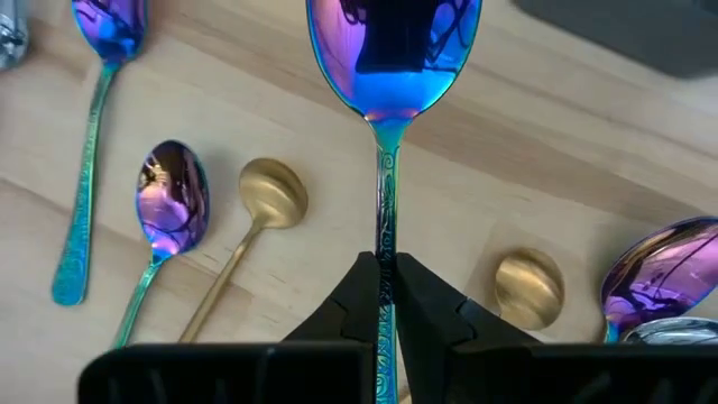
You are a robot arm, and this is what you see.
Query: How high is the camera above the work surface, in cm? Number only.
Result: 20
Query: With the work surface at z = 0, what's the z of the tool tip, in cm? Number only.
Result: 9
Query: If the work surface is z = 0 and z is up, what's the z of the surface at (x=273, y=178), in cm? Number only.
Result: 2
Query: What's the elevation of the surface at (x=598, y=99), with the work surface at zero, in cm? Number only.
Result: 0
